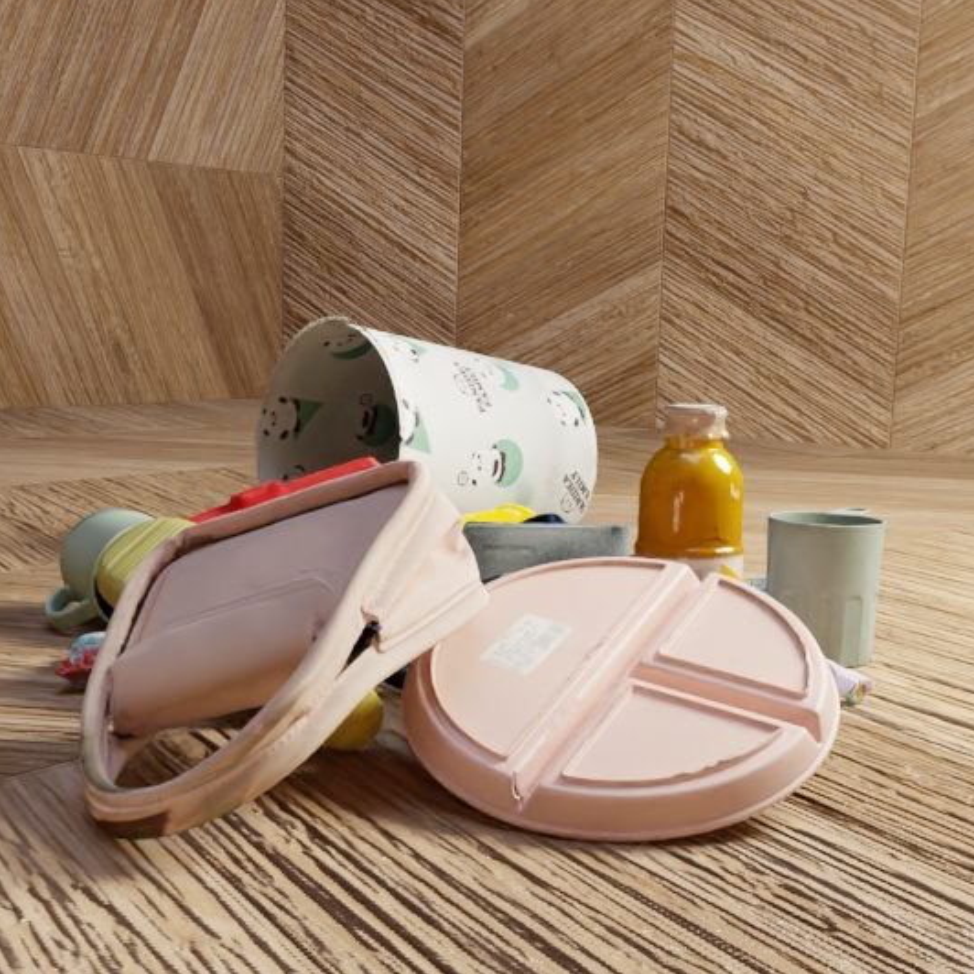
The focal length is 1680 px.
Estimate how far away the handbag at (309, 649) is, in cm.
83.2
